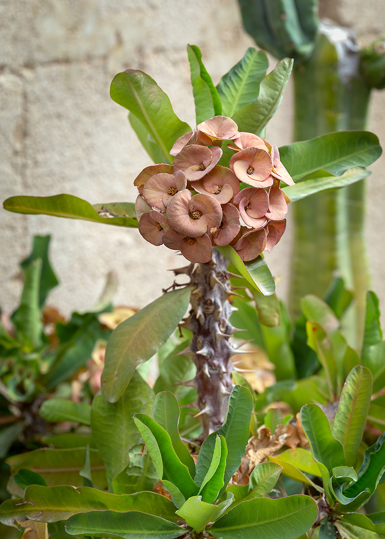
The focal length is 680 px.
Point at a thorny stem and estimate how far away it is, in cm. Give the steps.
Pixel: (211, 338)
Endpoints: (214, 250), (214, 430)
Size in pixels = 430 − 250 = 180 px
True size ≈ 14.1 cm
Distance from the camera = focal length × true size / size in pixels = 680 × 14.1 / 180 = 53.3 cm
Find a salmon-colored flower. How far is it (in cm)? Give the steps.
Pixel: (193, 213)
Endpoints: (167, 210), (222, 217)
Size in pixels = √((222 − 167)² + (217 − 210)²) = 55 px
True size ≈ 3.7 cm
Distance from the camera = focal length × true size / size in pixels = 680 × 3.7 / 55 = 45.7 cm
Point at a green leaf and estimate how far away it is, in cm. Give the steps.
Pixel: (64, 209)
Endpoints: (6, 200), (136, 220)
Size in pixels = √((136 − 6)² + (220 − 200)²) = 132 px
True size ≈ 10.3 cm
Distance from the camera = focal length × true size / size in pixels = 680 × 10.3 / 132 = 53.1 cm
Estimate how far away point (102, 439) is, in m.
0.537
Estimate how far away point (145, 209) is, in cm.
48.2
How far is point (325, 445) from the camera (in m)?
0.495
